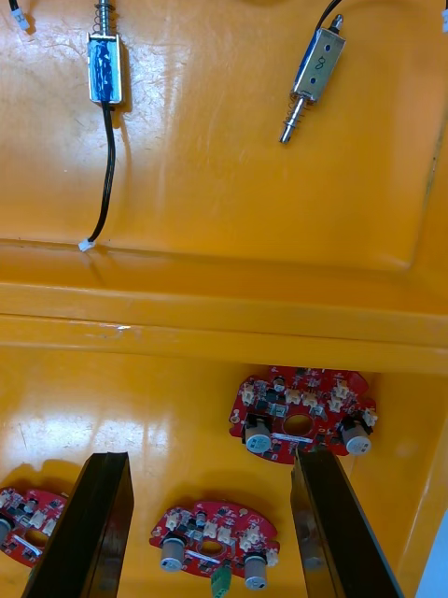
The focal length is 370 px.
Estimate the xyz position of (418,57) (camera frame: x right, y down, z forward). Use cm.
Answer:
(10.7, -12.2, 19.1)

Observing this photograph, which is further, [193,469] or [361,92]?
[193,469]

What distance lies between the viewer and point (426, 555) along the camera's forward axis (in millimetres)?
203

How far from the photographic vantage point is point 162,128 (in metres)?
0.197

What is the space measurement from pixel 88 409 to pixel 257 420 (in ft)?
0.367

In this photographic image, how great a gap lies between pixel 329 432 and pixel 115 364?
14.8 centimetres

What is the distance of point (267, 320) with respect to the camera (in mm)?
161

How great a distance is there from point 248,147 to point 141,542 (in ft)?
0.956

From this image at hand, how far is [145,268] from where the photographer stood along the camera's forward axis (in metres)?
0.188

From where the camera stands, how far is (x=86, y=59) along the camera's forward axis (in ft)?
0.612

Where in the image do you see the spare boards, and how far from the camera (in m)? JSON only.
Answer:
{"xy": [216, 548], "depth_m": 0.272}

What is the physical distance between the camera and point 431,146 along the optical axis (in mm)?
203

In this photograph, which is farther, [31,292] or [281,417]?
[281,417]

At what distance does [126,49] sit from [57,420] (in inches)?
8.90

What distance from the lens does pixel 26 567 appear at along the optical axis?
0.936ft

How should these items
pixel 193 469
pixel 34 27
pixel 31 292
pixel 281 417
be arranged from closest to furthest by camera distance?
pixel 31 292
pixel 34 27
pixel 281 417
pixel 193 469

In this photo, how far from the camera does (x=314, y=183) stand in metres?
0.207

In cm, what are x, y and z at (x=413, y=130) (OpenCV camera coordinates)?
(10.9, -8.8, 20.1)
